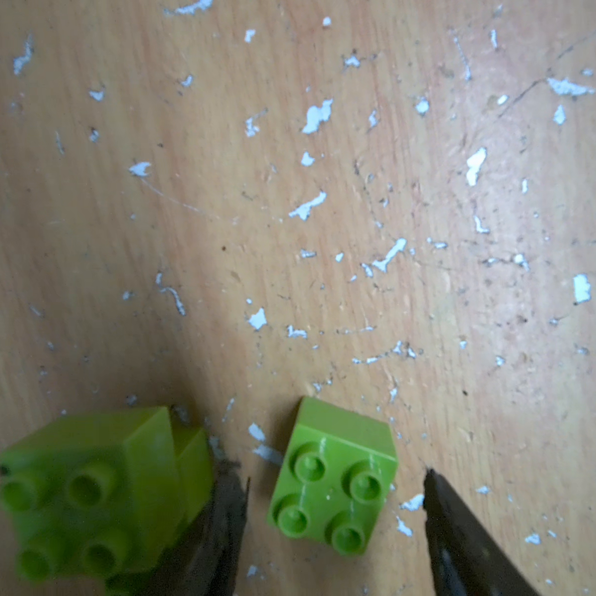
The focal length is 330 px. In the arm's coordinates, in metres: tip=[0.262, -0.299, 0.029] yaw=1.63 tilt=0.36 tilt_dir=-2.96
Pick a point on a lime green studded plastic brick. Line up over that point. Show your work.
Lime green studded plastic brick: pixel (337, 473)
Where the gripper would land: (328, 491)
Gap right in the picture ≈ 0.002 m
Gap up in the picture ≈ 0.006 m
Picture right, in the arm's axes = (cos(yaw), sin(yaw)) = (cos(1.63), sin(1.63)) = (-0.059, 0.998)
Picture up, in the arm's axes = (-sin(yaw), cos(yaw)) = (-0.998, -0.059)
Move = gap right × picture right + gap up × picture up = 0.002 × (-0.059, 0.998) + 0.006 × (-0.998, -0.059) = (-0.006, 0.002) m
Goal = tip + move = (0.262, -0.299) + (-0.006, 0.002) = (0.256, -0.297) m
Distance to move = √((-0.006)² + 0.002²) = 0.006 m
Lined up to begin with (within 0.02 m)? 0.006 < 0.02, so yes
